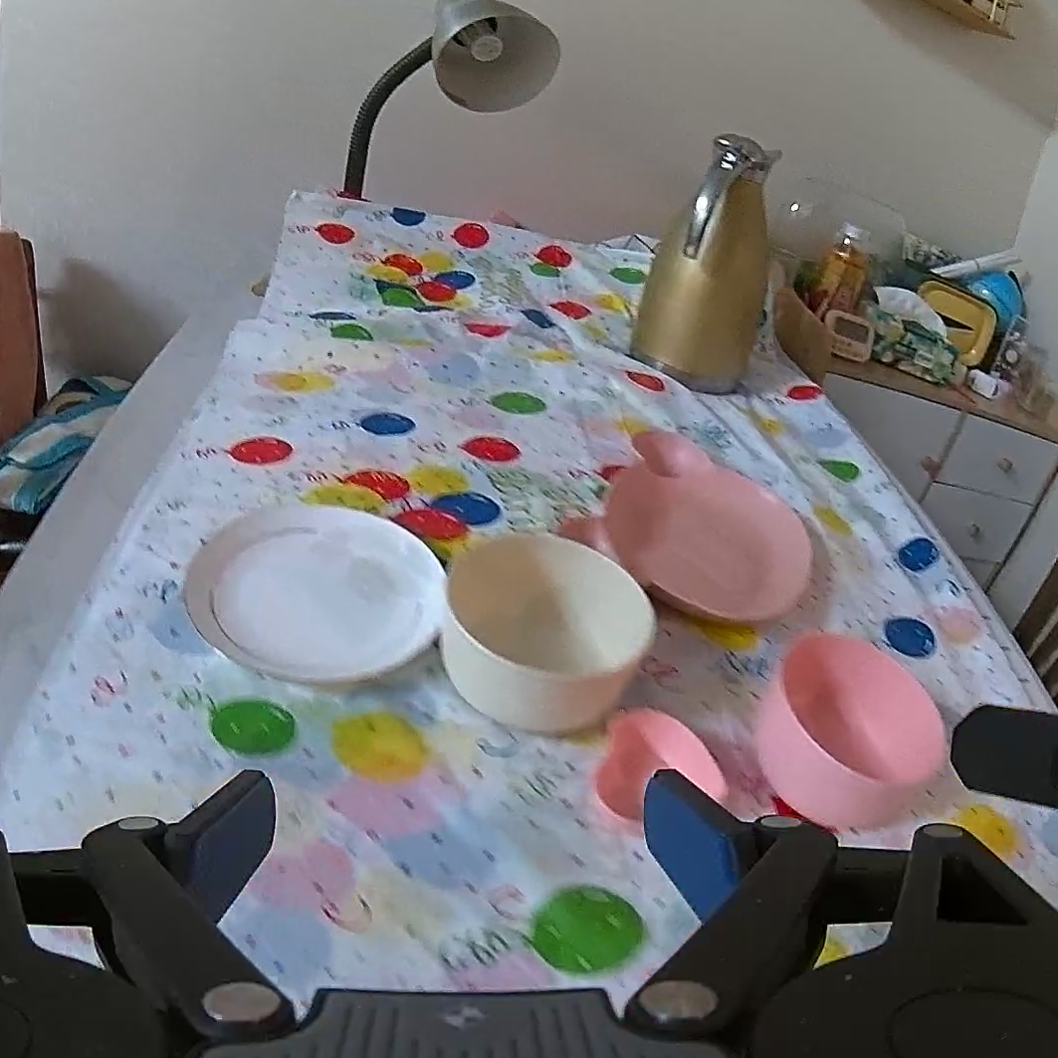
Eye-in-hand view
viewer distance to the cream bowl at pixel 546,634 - 443 millimetres
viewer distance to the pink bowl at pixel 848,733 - 419 millimetres
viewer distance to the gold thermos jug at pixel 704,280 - 711 millimetres
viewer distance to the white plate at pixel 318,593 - 447 millimetres
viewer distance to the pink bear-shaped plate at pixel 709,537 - 558 millimetres
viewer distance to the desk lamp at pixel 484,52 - 661 millimetres
